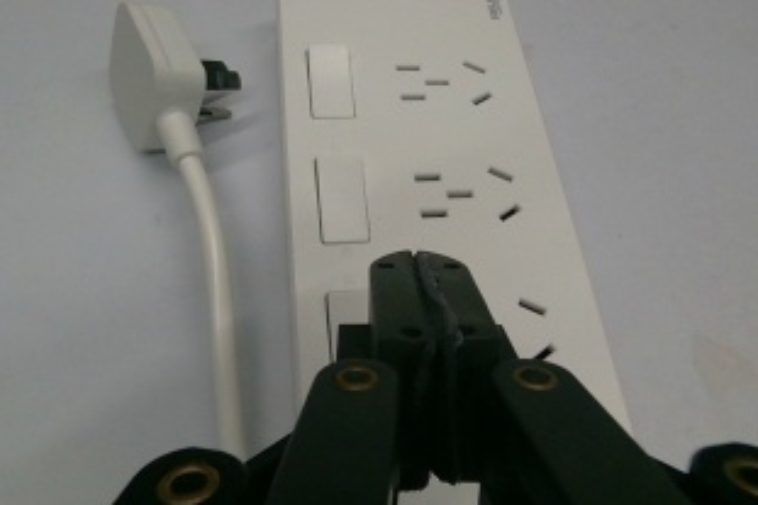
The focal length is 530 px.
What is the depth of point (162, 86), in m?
0.154
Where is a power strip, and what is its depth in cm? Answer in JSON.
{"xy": [435, 157], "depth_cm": 16.4}
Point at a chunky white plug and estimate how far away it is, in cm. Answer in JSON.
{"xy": [152, 67], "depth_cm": 15.2}
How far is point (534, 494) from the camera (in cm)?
6.3
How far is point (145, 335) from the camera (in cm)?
15.7
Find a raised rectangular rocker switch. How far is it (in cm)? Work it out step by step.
Pixel: (332, 81)
Edge pixels: (311, 83), (352, 80)
Size in the image = √((352 - 311)² + (83 - 80)²) = 41 px
Actual size ≈ 1.3 cm
Distance from the camera = focal length · actual size / size in the image = 530 · 1.3 / 41 = 16.8 cm
